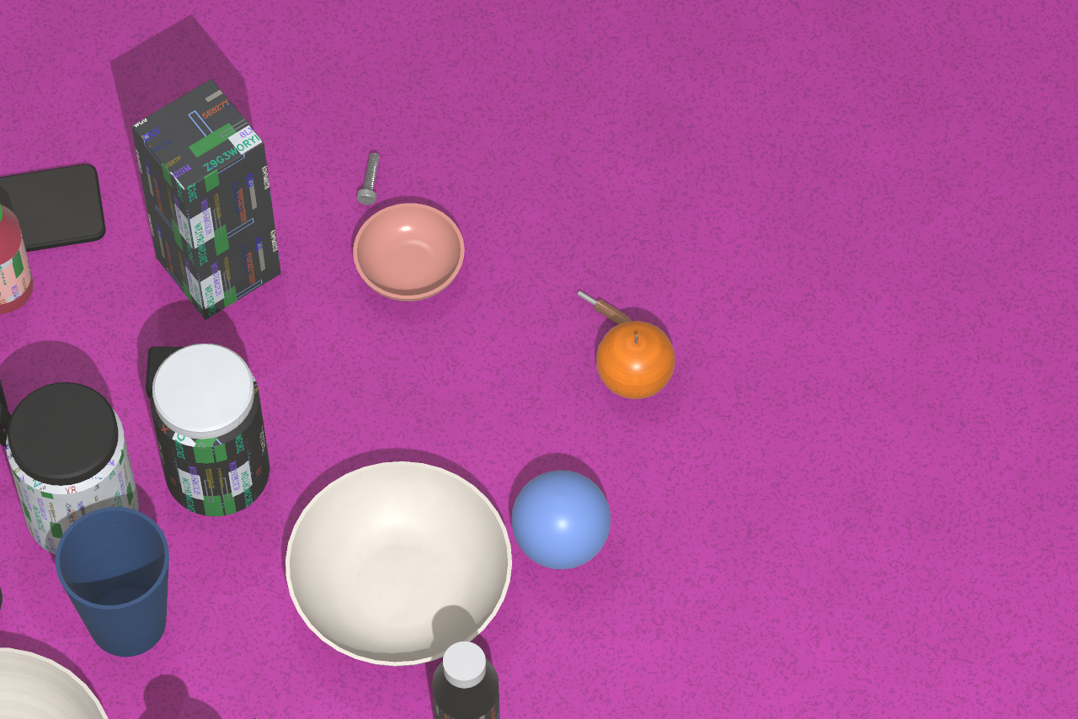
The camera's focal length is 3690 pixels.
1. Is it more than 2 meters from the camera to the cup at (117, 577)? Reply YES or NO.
YES
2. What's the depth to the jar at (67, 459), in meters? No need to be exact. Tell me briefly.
The depth of the jar at (67, 459) is 2.6 meters.
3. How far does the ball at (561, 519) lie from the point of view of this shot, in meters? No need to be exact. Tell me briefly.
Along the camera's viewing axis, the ball at (561, 519) is 2.7 meters out.
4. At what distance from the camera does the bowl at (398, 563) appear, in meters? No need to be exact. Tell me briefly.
From the lens, the bowl at (398, 563) is about 2.7 meters away.
